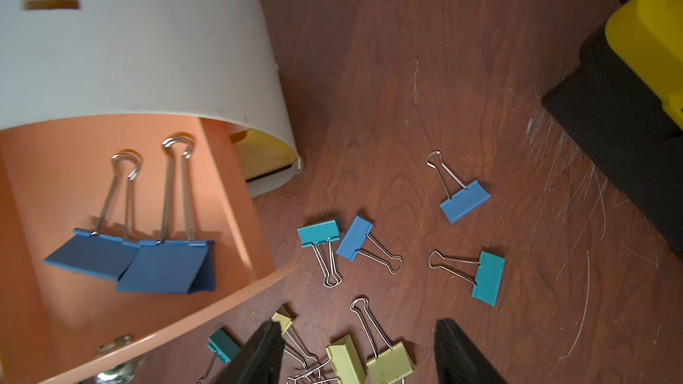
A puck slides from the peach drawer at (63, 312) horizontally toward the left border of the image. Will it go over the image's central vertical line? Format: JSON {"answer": "no"}
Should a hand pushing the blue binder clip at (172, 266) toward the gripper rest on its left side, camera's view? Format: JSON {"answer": "yes"}
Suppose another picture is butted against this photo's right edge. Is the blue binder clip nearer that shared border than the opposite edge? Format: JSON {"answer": "no"}
